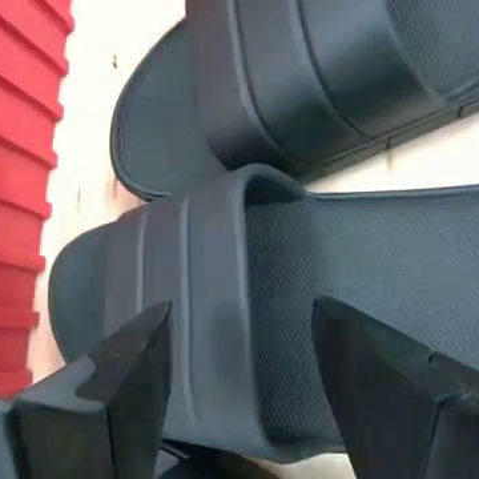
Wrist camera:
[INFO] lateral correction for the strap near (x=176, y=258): left
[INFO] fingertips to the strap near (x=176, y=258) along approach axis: 4 cm
